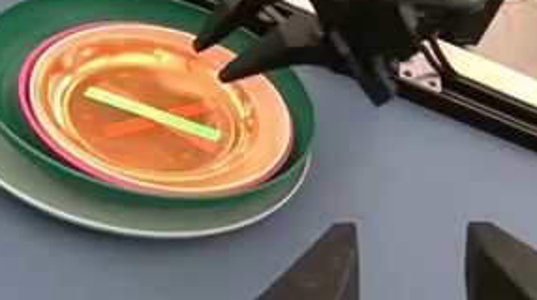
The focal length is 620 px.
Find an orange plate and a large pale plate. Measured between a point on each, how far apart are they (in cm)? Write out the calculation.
Orange plate: pixel (126, 59), depth ≈ 46.9 cm
Large pale plate: pixel (83, 209), depth ≈ 37.2 cm
Difference in the image plane ≈ 10.7 cm
Depth difference = 46.9 - 37.2 = 9.7 cm
Total distance = √(difference in the image plane² + depth difference²) = √(10.7² + 9.7²) = 14.4 cm
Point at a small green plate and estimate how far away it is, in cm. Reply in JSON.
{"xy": [46, 15], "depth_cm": 47.0}
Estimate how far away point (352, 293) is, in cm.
8.4
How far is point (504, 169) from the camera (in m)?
0.622
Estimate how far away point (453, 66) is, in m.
0.741
